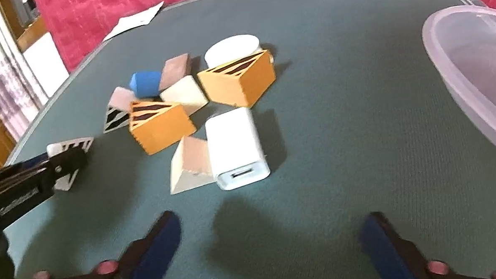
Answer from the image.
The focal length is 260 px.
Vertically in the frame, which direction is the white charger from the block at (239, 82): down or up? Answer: down
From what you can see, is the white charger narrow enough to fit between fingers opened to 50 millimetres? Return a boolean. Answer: true
